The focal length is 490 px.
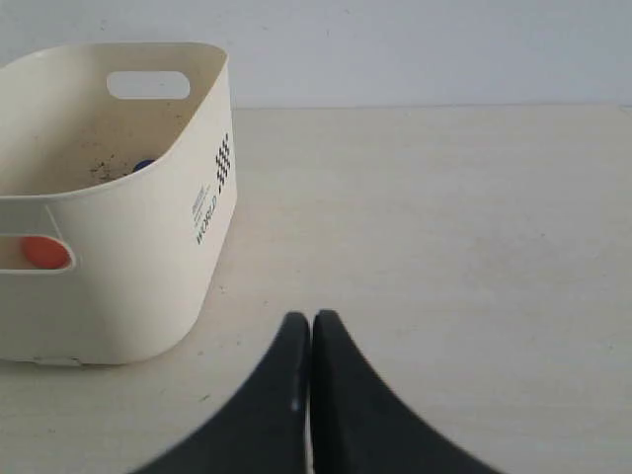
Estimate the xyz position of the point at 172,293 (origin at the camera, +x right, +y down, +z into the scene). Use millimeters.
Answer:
(-87, 47, 299)

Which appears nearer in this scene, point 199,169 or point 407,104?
point 199,169

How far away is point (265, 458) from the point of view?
6.1 centimetres

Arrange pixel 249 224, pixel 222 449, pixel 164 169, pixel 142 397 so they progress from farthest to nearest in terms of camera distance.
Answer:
pixel 249 224 > pixel 142 397 > pixel 164 169 > pixel 222 449

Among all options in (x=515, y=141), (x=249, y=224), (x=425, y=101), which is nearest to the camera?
(x=249, y=224)

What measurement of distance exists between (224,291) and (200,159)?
4.26 inches

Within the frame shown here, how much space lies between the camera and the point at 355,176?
50.9 cm

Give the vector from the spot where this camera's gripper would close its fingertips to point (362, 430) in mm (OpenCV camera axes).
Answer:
(7, -2, -51)

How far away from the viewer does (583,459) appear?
0.26m

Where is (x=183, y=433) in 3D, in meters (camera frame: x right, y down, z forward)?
(-0.074, 0.122, 0.277)

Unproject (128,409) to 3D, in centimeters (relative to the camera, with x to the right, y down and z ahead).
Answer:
(-11.0, 11.4, 29.1)

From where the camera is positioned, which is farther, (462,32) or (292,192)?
(462,32)

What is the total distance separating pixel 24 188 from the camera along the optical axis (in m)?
0.40

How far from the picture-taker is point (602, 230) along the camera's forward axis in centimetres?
41.9

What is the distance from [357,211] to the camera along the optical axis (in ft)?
1.49

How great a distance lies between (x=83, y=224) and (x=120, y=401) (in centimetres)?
12.3

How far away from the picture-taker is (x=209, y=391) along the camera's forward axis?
299 mm

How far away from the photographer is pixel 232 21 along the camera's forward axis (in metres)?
0.60

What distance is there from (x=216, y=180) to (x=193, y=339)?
0.12m

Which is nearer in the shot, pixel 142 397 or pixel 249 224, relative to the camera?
pixel 142 397

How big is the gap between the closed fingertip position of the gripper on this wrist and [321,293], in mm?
247

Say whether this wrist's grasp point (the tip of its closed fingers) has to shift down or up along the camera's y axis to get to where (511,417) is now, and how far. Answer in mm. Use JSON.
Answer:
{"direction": "down", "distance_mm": 82}

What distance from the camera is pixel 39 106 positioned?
0.41 m

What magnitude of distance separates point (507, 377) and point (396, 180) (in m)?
0.24

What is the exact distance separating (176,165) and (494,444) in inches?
9.09

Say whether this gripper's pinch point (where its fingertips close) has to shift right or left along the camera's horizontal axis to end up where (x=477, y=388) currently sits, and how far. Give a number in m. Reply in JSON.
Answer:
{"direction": "right", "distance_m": 0.098}

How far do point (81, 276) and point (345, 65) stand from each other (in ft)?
1.53
